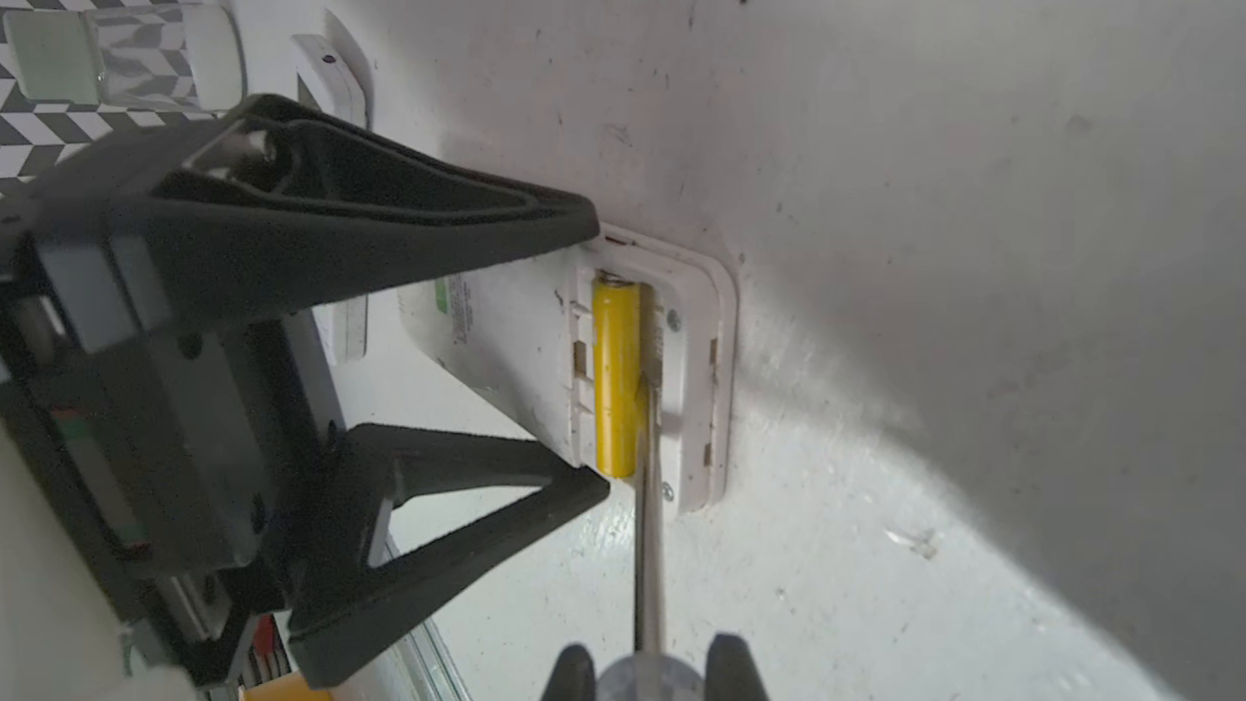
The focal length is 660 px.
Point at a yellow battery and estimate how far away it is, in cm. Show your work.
Location: (613, 297)
Edges: (616, 279), (618, 479)
Apparent span = sqrt((618 - 616)^2 + (479 - 279)^2) = 200 px
Physical span: about 4.4 cm
Depth = focal length * physical span / apparent span = 660 * 4.4 / 200 = 14.5 cm
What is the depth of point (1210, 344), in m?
0.08
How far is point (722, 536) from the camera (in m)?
0.15
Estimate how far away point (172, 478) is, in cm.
11.4
